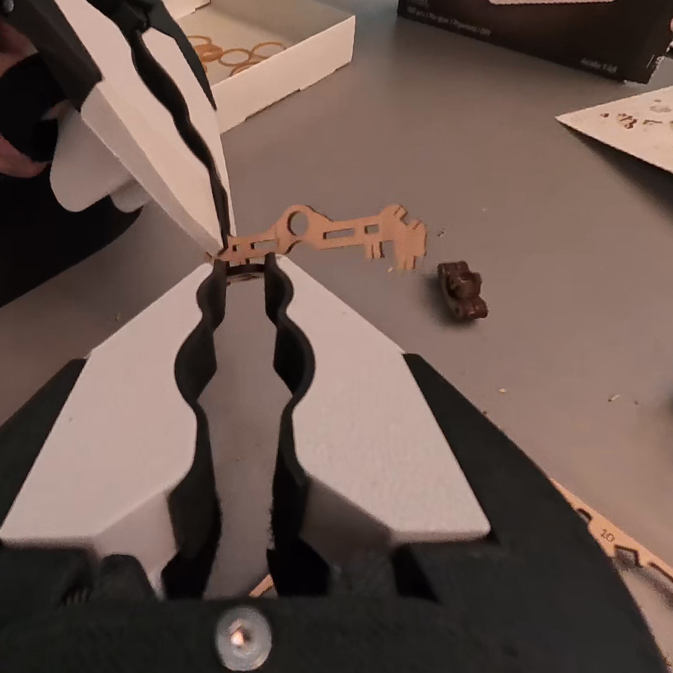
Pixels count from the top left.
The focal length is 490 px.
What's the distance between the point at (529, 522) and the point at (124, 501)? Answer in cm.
~5.5 cm
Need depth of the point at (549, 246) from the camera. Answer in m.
~0.267 m
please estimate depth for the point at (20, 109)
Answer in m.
~0.146 m
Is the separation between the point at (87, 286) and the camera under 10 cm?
nope
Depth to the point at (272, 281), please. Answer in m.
~0.125 m
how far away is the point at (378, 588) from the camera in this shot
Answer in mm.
~62 mm
